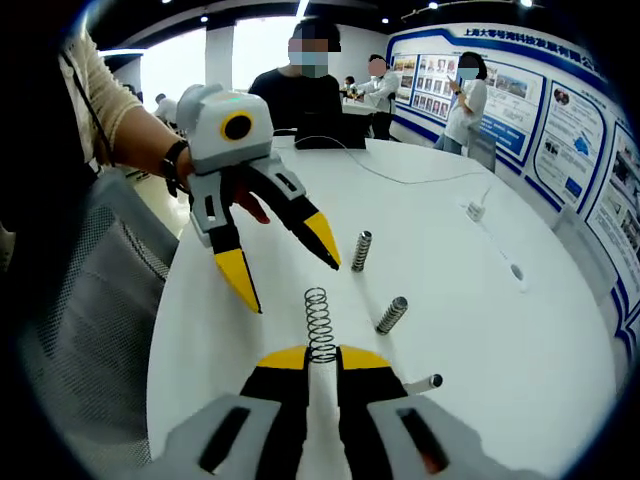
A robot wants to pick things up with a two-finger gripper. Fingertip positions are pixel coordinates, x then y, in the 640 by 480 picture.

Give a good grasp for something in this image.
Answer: [[353, 238], [369, 272]]

